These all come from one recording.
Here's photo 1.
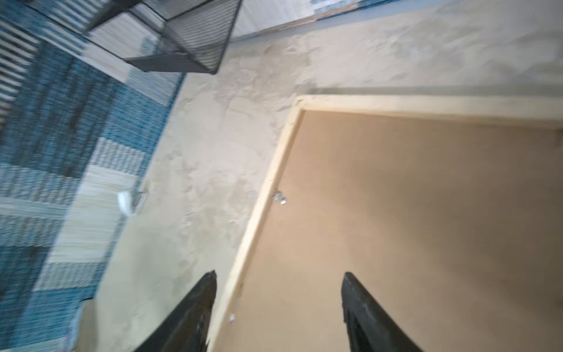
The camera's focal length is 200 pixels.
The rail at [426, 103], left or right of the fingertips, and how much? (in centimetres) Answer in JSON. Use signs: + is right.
{"right_cm": 12.8}
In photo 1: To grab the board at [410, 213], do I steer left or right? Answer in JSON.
{"estimate": "right"}
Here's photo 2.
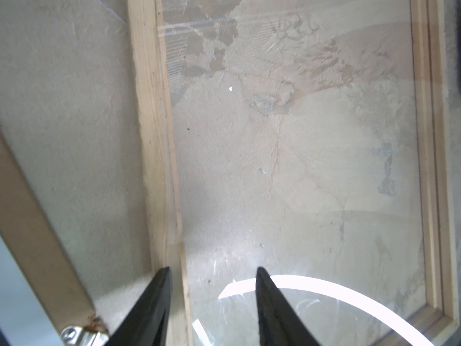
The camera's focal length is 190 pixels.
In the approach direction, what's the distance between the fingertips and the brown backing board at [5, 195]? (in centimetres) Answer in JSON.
{"estimate_cm": 1.6}
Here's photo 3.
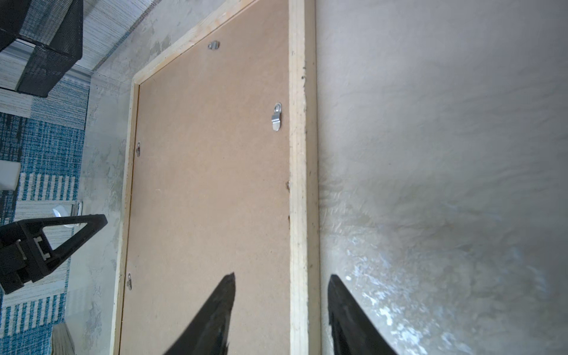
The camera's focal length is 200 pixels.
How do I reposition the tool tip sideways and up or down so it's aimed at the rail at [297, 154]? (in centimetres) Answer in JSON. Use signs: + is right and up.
{"right_cm": 1.5, "up_cm": 2.8}
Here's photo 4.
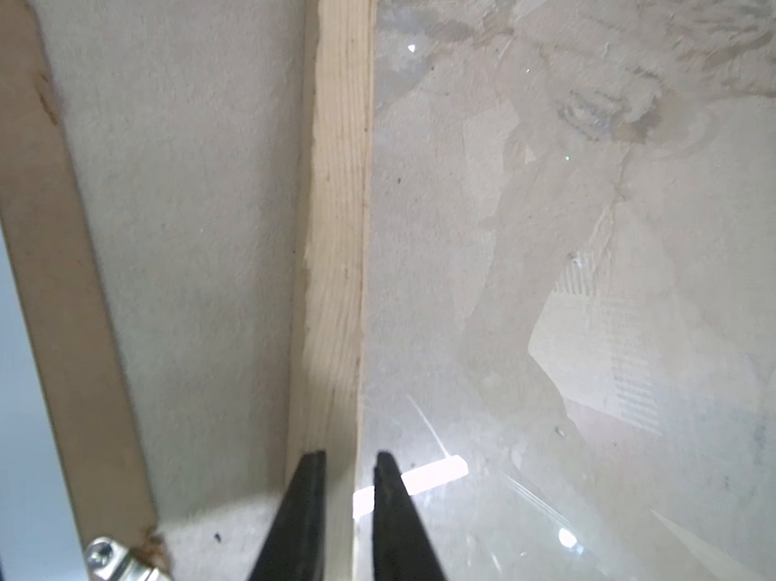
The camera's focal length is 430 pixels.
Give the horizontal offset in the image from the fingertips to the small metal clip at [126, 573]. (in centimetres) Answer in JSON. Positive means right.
{"right_cm": -5.4}
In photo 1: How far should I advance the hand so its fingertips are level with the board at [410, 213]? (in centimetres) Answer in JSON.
{"estimate_cm": 6.3}
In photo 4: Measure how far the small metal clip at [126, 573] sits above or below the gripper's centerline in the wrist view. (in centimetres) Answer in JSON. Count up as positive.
{"up_cm": -3.1}
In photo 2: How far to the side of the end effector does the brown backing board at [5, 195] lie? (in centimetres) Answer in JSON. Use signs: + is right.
{"right_cm": -9.7}
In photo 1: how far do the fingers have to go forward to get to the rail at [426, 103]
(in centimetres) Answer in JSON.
{"estimate_cm": 11.3}
